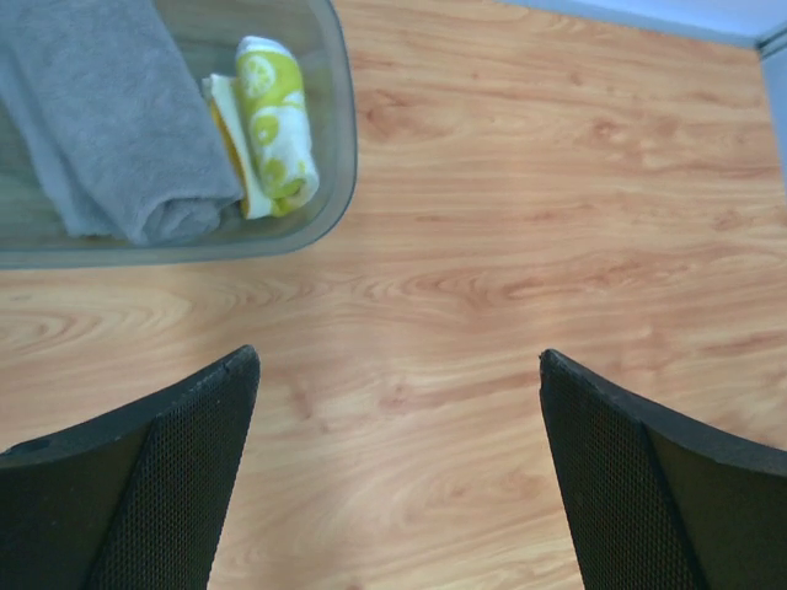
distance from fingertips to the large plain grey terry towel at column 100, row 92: 29.4 centimeters
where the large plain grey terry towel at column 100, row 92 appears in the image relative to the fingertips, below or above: above
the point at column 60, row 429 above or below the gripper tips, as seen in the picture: below
